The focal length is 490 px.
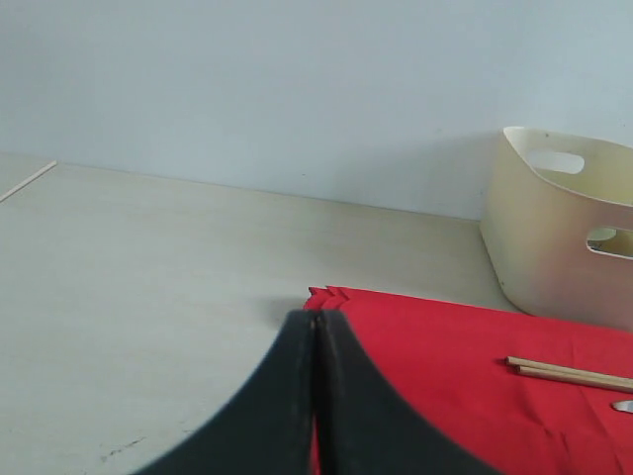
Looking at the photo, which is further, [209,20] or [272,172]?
[272,172]

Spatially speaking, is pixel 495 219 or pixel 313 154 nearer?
pixel 495 219

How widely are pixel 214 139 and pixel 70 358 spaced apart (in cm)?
37.0

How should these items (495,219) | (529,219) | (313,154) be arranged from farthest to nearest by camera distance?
(313,154) > (495,219) > (529,219)

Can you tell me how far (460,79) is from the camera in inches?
24.41

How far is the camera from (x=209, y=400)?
1.204 ft

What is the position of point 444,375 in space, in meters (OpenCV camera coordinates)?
(0.107, 0.131, 0.403)

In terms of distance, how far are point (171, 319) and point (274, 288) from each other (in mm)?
106

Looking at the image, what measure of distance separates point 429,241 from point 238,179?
0.924 ft

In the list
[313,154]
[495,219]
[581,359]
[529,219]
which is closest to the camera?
[581,359]

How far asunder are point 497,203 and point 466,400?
29.5 centimetres

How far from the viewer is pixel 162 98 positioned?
66.1 cm

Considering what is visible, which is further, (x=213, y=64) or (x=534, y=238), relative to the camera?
(x=213, y=64)

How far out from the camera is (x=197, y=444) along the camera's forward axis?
0.064 m

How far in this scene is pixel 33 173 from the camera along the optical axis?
0.663m

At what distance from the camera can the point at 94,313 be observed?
43.4 centimetres

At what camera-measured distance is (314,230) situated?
62.2 centimetres

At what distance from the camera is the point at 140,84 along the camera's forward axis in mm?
655

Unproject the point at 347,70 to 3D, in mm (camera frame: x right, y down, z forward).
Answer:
(42, -185, 625)

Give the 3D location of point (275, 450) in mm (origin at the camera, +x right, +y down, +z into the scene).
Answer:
(-5, 30, 63)

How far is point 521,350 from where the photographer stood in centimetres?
44.4

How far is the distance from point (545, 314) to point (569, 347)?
0.167 ft

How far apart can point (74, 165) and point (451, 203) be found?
1.784ft
